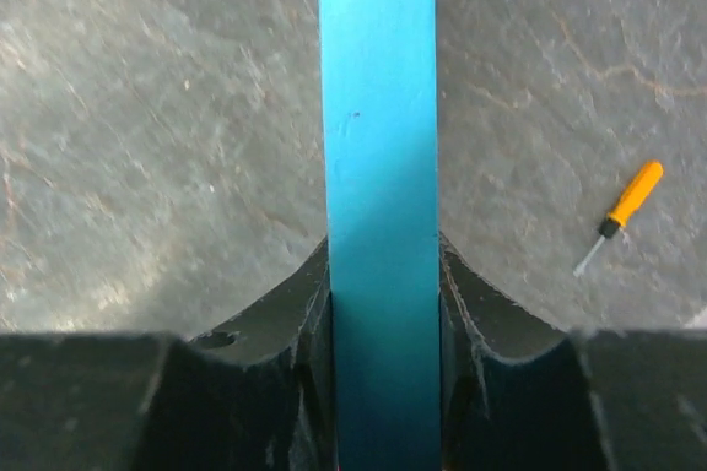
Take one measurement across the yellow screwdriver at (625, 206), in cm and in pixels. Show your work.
True size ≈ 13.6 cm
Endpoints: (575, 274), (659, 163)
Size in the image = √((659 - 575)² + (274 - 163)²) = 139 px
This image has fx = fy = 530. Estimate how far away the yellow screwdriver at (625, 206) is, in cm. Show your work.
Depth = focal length × true size / size in the image = 530 × 13.6 / 139 = 51.9 cm
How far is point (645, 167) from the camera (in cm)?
51.8
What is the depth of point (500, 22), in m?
0.463
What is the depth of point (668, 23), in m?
0.513
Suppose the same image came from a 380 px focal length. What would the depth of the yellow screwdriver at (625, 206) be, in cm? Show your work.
Depth = focal length × true size / size in the image = 380 × 13.6 / 139 = 37.2 cm
